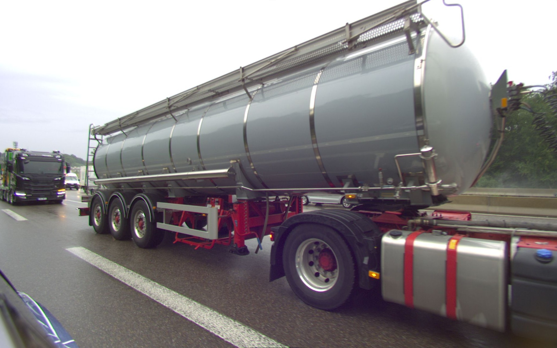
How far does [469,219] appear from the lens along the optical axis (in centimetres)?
373

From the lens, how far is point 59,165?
62.7 feet

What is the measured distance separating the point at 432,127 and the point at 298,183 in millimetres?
1840

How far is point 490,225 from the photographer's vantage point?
301 centimetres

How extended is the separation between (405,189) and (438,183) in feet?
1.33

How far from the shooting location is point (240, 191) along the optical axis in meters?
4.94

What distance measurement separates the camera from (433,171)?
295 cm

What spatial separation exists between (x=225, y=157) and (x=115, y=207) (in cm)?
401

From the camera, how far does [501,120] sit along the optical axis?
120 inches

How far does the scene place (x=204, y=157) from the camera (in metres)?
5.21

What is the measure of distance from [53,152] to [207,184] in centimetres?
1832

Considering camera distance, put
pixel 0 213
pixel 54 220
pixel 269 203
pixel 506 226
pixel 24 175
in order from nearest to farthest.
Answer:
1. pixel 506 226
2. pixel 269 203
3. pixel 54 220
4. pixel 0 213
5. pixel 24 175

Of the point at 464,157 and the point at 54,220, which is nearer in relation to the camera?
the point at 464,157

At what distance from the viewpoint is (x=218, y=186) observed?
531 cm

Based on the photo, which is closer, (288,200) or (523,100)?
(523,100)

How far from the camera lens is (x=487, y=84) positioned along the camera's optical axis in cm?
311

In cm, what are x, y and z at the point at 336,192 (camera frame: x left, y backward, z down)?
(-67, -311, 21)

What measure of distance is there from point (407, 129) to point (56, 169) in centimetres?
2233

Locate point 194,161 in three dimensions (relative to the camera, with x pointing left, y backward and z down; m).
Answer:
(1.51, -5.46, -0.22)

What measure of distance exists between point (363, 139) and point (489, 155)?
134 cm

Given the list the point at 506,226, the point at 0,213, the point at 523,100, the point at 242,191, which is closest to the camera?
the point at 506,226

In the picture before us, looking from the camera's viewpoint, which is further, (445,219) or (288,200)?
(288,200)

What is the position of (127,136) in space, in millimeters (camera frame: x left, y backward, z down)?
(3941, -7790, -953)
